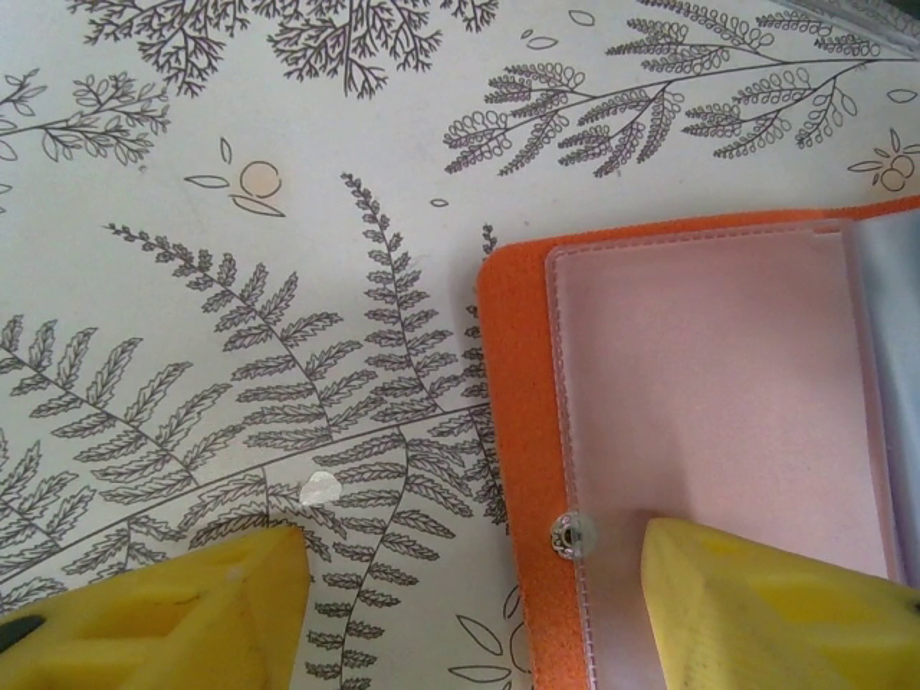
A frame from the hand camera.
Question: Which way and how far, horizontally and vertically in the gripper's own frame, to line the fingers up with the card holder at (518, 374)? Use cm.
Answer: right by 0.7 centimetres, then up by 2.6 centimetres

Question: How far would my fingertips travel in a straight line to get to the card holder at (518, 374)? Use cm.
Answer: 3.0 centimetres

